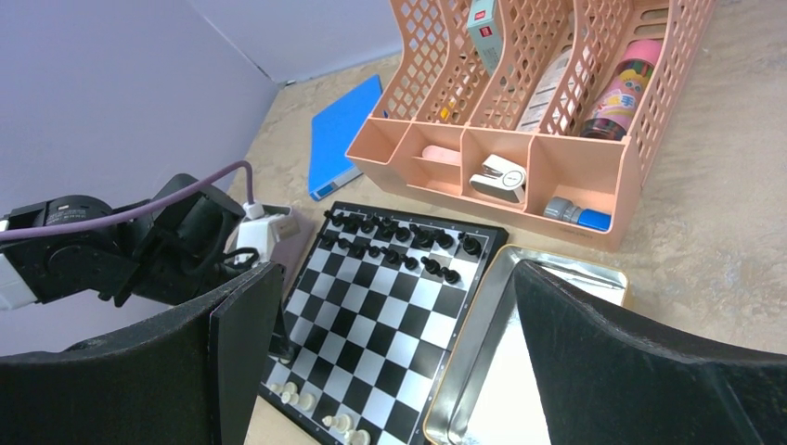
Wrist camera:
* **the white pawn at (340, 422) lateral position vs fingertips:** Left by 6.3cm.
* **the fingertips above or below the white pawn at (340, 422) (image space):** Above.
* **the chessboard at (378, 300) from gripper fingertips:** 33.4cm.
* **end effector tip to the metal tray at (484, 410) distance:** 27.4cm.
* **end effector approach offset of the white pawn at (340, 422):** 2.3cm.
